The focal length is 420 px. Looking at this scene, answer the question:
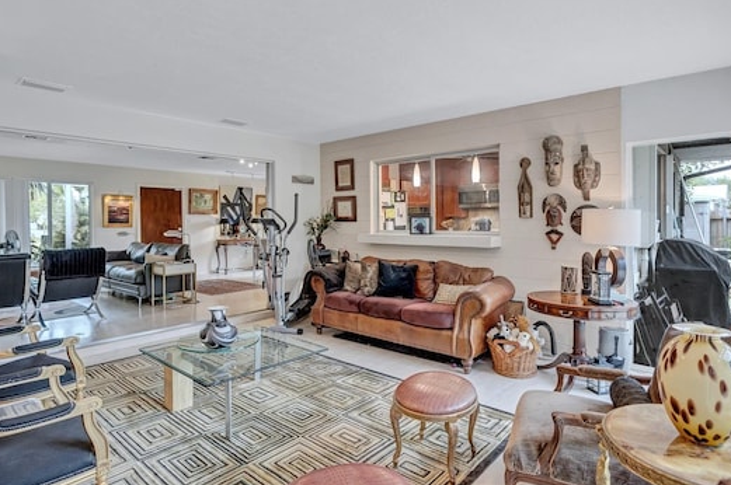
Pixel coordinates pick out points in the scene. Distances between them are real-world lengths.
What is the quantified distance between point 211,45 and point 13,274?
13.3 feet

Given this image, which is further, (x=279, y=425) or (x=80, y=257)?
(x=80, y=257)

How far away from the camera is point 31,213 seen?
7862 mm

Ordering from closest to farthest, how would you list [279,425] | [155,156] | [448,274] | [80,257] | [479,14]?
[479,14] < [279,425] < [448,274] < [80,257] < [155,156]

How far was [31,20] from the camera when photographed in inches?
95.6

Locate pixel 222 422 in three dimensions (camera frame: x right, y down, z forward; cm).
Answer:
(-97, 122, 292)

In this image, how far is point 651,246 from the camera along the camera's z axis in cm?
394

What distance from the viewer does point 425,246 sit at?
5.30 m

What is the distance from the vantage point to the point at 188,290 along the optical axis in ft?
23.3

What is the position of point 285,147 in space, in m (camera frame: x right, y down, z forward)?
(-1.15, -1.37, 6.03)

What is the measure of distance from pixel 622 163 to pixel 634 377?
2.24 m

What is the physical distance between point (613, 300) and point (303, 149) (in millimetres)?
4480

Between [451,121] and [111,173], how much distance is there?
24.1 feet

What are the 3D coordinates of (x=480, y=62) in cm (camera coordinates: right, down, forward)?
(87, -137, 317)

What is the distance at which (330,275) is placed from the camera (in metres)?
5.19

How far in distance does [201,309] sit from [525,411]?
17.2 ft

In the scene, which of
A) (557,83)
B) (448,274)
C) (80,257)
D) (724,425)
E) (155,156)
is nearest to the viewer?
(724,425)

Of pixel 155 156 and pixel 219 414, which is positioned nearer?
pixel 219 414

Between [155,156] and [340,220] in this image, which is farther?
[155,156]

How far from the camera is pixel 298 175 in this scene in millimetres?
6193

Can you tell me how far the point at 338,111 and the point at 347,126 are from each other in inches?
30.3

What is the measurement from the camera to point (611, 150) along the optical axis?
3.88 metres

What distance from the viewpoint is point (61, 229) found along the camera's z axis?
8.28m
